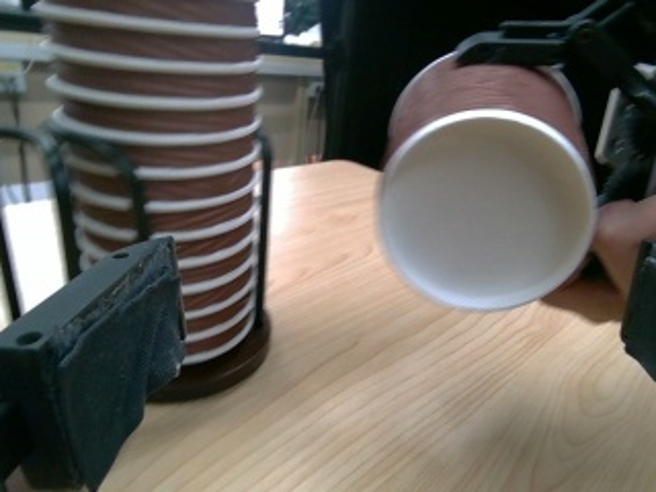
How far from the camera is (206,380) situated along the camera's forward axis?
23.1cm

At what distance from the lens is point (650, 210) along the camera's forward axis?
14.3cm

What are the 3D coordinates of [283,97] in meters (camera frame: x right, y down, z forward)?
(-0.180, -0.617, 1.862)

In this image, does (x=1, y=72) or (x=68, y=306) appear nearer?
(x=68, y=306)

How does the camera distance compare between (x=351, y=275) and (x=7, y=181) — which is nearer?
(x=351, y=275)

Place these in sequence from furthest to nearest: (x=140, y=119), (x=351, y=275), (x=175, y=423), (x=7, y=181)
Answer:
(x=7, y=181)
(x=351, y=275)
(x=175, y=423)
(x=140, y=119)

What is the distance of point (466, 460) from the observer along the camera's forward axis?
0.211 meters

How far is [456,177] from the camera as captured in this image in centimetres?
13.1

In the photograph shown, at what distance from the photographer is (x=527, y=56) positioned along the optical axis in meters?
0.159

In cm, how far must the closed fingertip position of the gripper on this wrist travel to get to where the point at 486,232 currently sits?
4.2

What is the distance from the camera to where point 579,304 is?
18.4 centimetres

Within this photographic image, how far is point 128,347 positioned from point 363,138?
1.623 metres

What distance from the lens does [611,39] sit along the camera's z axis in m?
0.150

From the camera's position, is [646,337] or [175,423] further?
[175,423]

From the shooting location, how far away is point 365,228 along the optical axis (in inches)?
18.45

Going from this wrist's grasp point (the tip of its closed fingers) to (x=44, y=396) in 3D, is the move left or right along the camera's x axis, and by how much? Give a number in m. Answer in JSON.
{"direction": "left", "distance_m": 0.052}

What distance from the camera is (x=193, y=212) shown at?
198 millimetres

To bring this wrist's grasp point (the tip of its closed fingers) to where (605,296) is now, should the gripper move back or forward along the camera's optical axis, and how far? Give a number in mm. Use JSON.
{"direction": "forward", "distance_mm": 63}

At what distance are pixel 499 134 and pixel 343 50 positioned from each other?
1537 millimetres

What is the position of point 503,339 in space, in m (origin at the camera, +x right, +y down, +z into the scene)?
(0.124, 0.066, 0.307)

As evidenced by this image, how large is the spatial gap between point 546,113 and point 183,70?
0.129 metres

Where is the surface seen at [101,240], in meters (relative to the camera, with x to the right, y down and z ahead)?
(-0.101, -0.002, 0.205)

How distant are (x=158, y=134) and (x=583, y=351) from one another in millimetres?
299

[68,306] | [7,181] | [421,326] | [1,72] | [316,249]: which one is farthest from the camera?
[7,181]

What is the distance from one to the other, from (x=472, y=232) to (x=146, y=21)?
0.438ft

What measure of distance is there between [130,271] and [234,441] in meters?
0.164

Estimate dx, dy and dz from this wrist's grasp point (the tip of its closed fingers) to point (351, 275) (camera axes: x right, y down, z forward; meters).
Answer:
(0.003, 0.017, 0.259)
